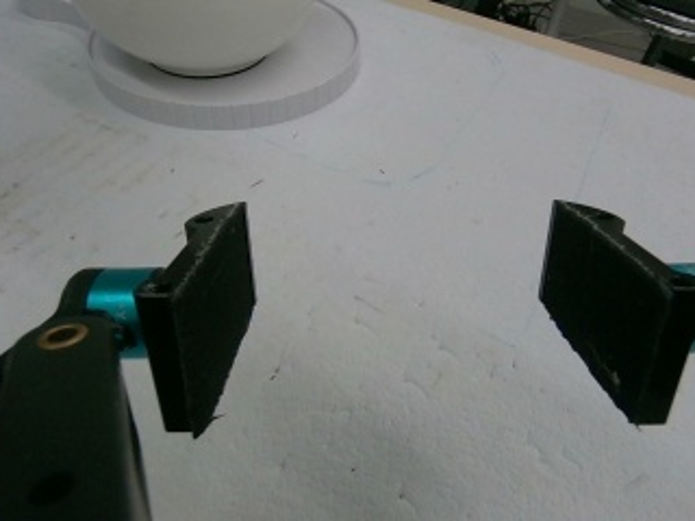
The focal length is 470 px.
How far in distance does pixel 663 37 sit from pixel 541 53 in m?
0.793

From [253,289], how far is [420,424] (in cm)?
7.7

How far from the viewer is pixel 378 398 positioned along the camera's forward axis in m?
0.161

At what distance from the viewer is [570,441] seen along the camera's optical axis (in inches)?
6.03

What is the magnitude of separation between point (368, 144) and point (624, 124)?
0.156 m

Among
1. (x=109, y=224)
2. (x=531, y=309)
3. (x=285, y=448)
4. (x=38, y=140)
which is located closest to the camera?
(x=285, y=448)

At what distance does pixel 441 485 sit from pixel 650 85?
0.989ft

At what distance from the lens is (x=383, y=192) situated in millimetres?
228

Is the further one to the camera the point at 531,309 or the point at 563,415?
the point at 531,309

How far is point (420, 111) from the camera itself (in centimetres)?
27.5

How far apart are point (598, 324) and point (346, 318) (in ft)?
0.345

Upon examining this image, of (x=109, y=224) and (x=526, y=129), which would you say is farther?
(x=526, y=129)

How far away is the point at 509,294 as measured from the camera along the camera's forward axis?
192 millimetres

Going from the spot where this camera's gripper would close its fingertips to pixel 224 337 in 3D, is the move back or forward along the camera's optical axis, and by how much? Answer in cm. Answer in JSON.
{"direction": "back", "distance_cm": 1.8}

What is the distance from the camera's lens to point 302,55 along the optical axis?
28.7 cm

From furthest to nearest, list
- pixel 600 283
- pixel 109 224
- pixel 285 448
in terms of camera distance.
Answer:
pixel 109 224 → pixel 285 448 → pixel 600 283

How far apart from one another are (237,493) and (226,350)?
2.74 inches

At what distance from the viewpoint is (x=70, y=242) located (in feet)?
0.661

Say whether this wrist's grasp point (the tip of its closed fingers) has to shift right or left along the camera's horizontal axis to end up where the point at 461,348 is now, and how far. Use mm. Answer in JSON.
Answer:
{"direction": "right", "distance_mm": 31}

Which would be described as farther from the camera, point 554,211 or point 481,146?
point 481,146

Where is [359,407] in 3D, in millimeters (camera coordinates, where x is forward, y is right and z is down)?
(159, 4, 49)

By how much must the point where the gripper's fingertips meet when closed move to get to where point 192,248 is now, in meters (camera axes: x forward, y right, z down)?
(-0.023, -0.041, -0.009)

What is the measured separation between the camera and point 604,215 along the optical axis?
9.5 cm

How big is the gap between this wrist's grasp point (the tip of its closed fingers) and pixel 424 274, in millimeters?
87

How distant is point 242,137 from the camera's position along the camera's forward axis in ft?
0.827

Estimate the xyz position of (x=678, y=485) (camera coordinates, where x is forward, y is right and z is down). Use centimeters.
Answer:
(14.5, 10.5, 7.1)

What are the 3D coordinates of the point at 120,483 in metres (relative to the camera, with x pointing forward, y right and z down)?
(0.048, -0.023, 0.023)
